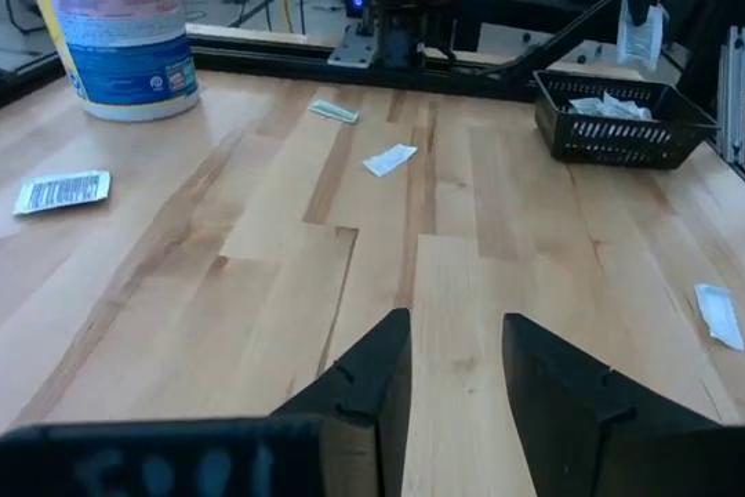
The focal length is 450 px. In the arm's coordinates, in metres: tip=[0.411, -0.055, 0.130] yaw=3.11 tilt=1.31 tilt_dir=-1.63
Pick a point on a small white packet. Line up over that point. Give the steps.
Small white packet: pixel (54, 191)
Where the gripper would land: below the picture
Error right in the picture: about -0.272 m
Error up in the picture: about 0.211 m
Picture right, in the arm's axes = (cos(yaw), sin(yaw)) = (cos(3.11), sin(3.11)) = (-1.000, 0.032)
Picture up, in the arm's axes = (-sin(yaw), cos(yaw)) = (-0.032, -1.000)
Move = error right * picture right + error up * picture up = -0.272 * (-1.000, 0.032) + 0.211 * (-0.032, -1.000) = (0.265, -0.220) m
New position = tip + move = (0.411, -0.055) + (0.265, -0.220) = (0.676, -0.275) m
Length of the move = sqrt(0.265^2 + (-0.220)^2) = 0.344 m
Lined up to begin with (within 0.02 m)? 0.344 >= 0.02, so no
